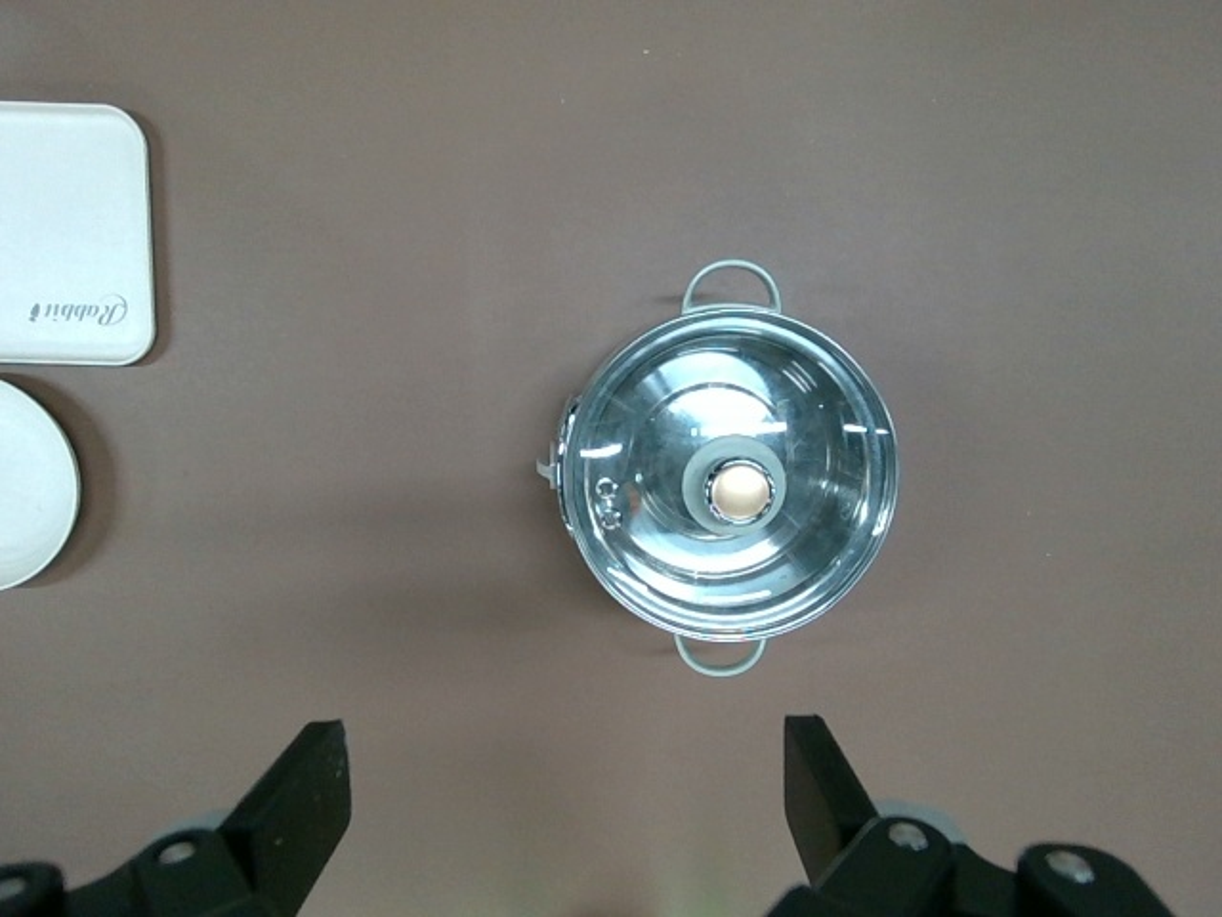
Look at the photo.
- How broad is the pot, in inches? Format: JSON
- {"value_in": 9.7}
